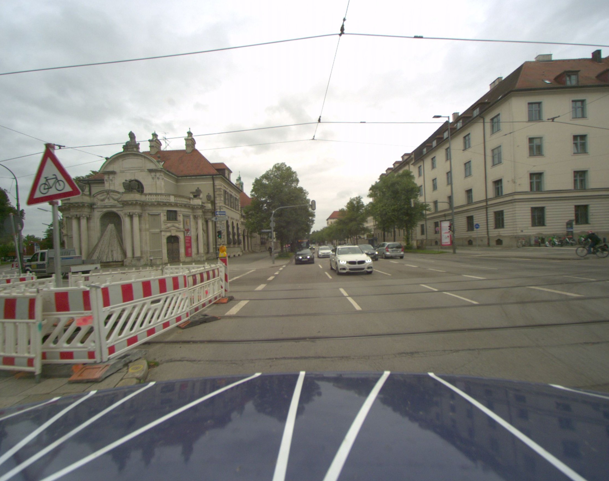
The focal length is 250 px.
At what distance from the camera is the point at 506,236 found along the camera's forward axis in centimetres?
3123

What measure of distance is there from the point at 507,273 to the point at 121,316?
15.6 meters

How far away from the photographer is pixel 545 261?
57.1 ft

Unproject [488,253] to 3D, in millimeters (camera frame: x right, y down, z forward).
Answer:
(19731, 1455, 27006)

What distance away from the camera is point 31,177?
3243 mm

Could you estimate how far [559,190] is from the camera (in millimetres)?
29769

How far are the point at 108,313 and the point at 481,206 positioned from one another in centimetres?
4274

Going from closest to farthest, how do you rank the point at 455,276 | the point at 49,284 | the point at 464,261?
the point at 49,284 < the point at 455,276 < the point at 464,261

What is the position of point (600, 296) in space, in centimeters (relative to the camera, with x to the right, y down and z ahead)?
(834, 157, 707)

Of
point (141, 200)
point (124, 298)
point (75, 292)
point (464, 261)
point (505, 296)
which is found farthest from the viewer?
point (141, 200)

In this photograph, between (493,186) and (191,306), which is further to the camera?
(493,186)

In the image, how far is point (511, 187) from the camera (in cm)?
3042

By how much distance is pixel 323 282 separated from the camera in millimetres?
11759

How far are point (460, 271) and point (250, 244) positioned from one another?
5454cm

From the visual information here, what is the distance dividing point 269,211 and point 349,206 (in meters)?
43.9

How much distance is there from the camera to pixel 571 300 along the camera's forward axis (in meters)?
6.66

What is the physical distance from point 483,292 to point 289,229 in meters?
26.4

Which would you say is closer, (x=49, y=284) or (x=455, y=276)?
(x=49, y=284)

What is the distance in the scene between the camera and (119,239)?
2807 centimetres

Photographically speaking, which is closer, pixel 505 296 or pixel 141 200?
pixel 505 296

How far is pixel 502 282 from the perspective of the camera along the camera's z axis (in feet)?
32.1

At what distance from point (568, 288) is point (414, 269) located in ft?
25.0

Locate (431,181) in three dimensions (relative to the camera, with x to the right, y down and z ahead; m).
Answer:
(24.58, -11.25, 48.86)
